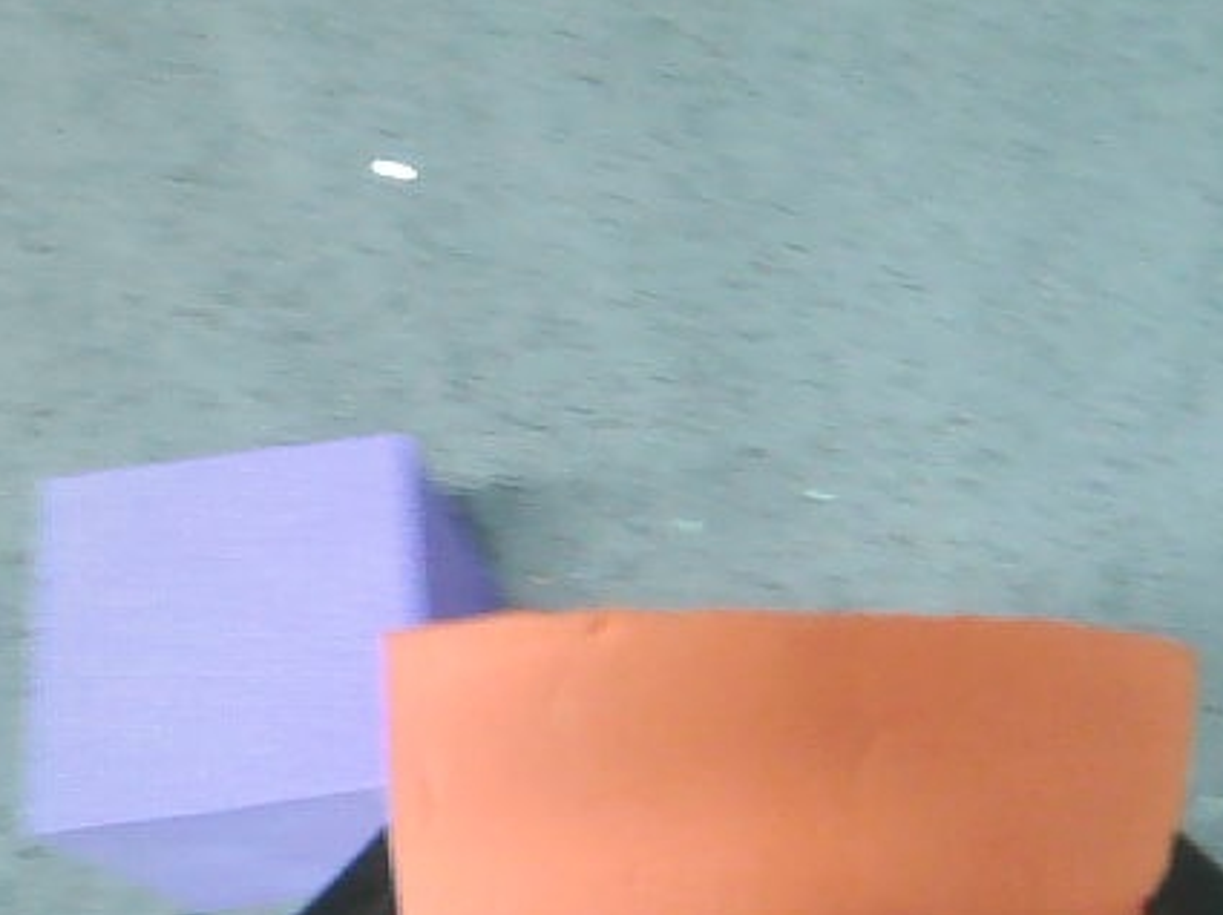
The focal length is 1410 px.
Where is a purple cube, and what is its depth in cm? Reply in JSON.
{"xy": [217, 597], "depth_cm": 22.4}
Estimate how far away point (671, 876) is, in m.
0.087
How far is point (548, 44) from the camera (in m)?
0.347
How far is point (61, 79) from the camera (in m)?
0.350
